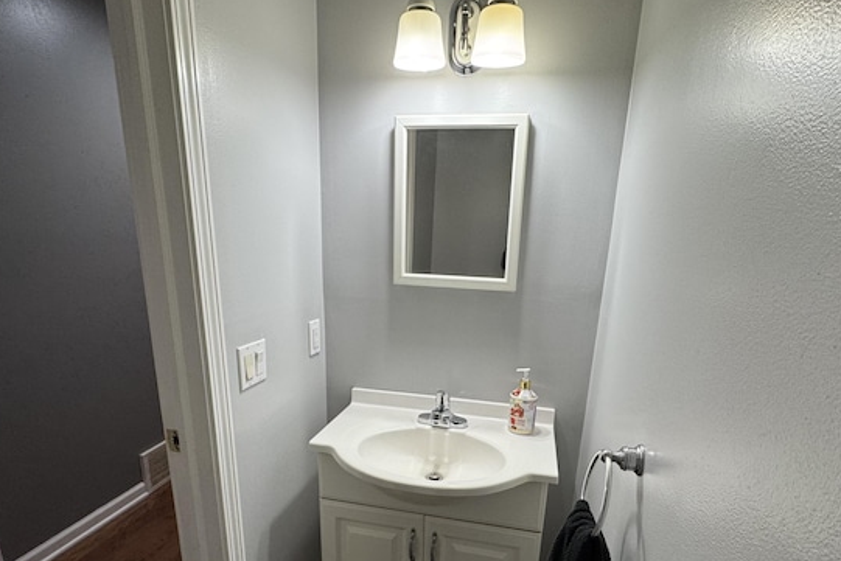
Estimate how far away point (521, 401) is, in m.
1.481
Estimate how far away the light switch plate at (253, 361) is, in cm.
121.7
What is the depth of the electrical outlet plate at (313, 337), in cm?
158.2
